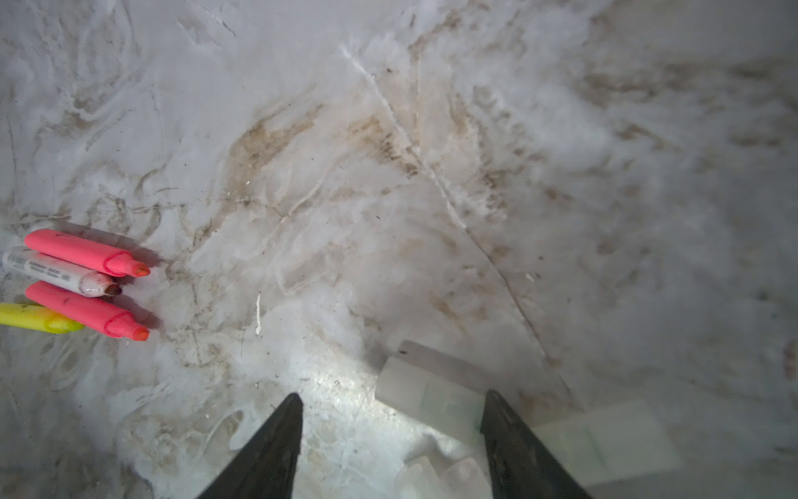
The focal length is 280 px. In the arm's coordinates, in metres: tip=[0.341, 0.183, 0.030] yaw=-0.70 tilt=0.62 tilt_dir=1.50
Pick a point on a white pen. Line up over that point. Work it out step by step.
White pen: at (81, 279)
Where the gripper would land: (404, 388)
Offset right in the image ≈ -0.197 m
Offset up in the image ≈ 0.033 m
Image right, in the arm's axes = (cos(yaw), sin(yaw)) = (cos(-0.70), sin(-0.70)) = (0.765, -0.644)
Image up, in the arm's axes = (-sin(yaw), cos(yaw)) = (0.644, 0.765)
Move = offset right * image right + offset up * image up = -0.197 * (0.765, -0.644) + 0.033 * (0.644, 0.765) = (-0.129, 0.152) m
New position = tip + move = (0.341, 0.183) + (-0.129, 0.152) = (0.212, 0.335) m
Length of the move = sqrt((-0.129)^2 + 0.152^2) = 0.199 m
Lined up before moving (within 0.02 m)? 0.199 >= 0.02, so no
